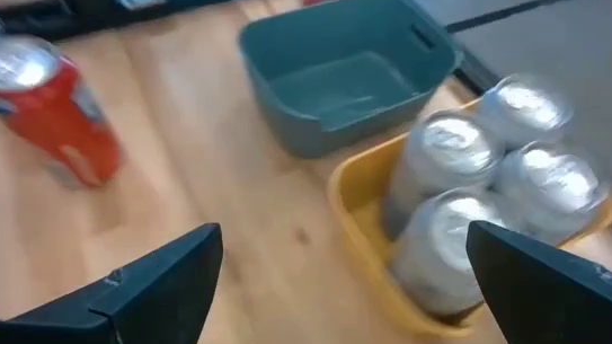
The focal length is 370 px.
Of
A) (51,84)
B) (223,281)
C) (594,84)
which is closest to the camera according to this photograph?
(51,84)

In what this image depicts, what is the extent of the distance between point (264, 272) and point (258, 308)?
0.03m

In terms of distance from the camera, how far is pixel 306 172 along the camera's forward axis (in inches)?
14.53

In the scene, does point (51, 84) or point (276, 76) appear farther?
point (276, 76)

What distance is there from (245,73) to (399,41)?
0.19 m

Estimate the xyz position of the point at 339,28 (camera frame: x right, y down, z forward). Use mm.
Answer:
(40, -166, 427)

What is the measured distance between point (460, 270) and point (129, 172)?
1.011ft

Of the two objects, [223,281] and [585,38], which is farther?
[585,38]

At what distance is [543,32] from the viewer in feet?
6.72

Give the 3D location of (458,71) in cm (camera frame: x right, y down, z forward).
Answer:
(19.4, -12.8, 46.1)

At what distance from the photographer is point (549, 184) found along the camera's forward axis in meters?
0.22

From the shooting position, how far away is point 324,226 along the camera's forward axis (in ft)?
1.10

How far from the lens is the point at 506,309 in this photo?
8.7 cm

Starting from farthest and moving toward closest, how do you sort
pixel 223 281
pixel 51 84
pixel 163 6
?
1. pixel 163 6
2. pixel 223 281
3. pixel 51 84

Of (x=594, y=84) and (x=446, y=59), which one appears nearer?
(x=446, y=59)

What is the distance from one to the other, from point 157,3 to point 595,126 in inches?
75.62

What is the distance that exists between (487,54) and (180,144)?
1960 millimetres

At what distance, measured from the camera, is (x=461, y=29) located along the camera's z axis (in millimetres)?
2011

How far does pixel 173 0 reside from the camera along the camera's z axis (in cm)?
49.2

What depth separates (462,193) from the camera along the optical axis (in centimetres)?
22.0

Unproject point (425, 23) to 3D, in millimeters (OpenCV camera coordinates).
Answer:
(132, -164, 401)

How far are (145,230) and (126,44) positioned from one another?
0.26 m

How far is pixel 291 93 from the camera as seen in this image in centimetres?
42.6
